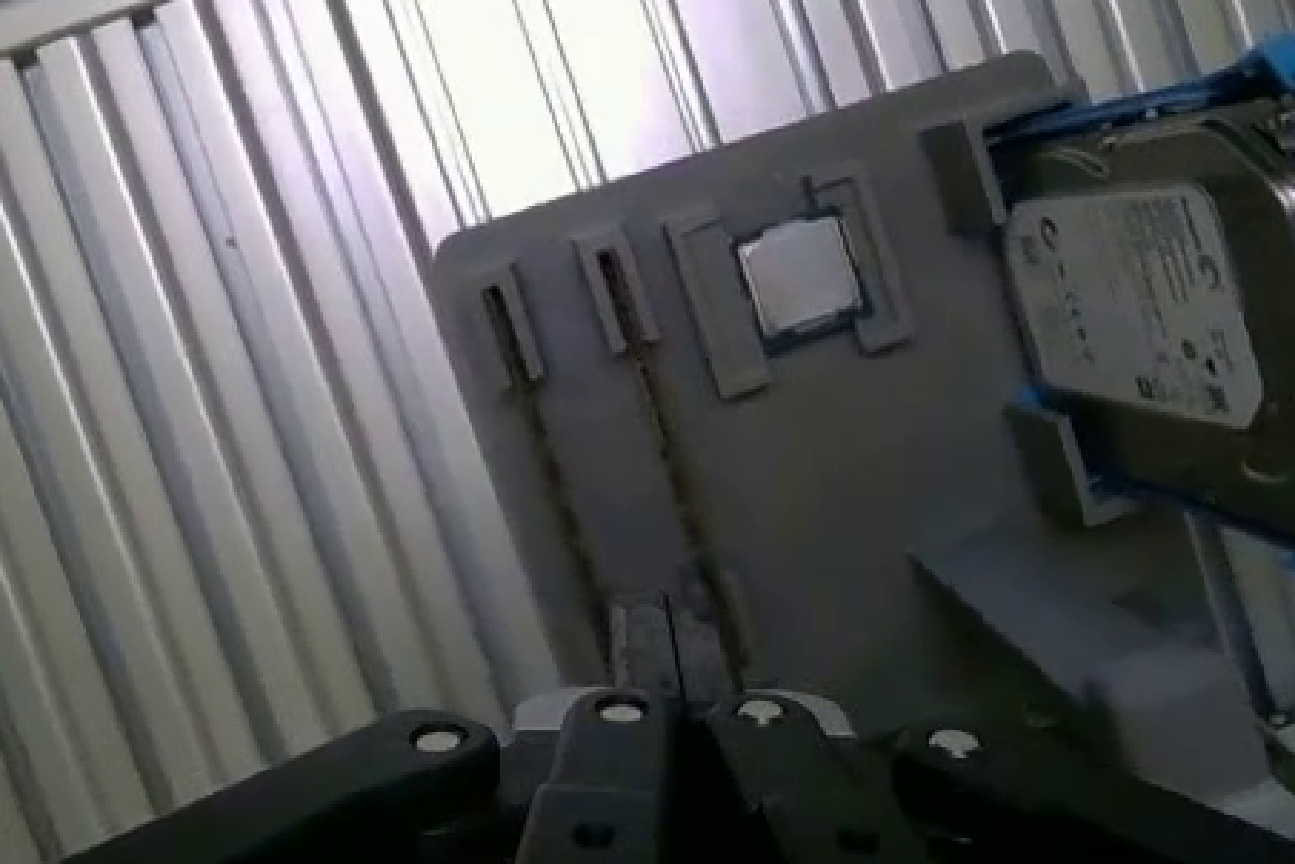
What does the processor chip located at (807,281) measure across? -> approx. 3.3 cm
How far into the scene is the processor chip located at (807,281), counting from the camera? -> approx. 34.8 cm
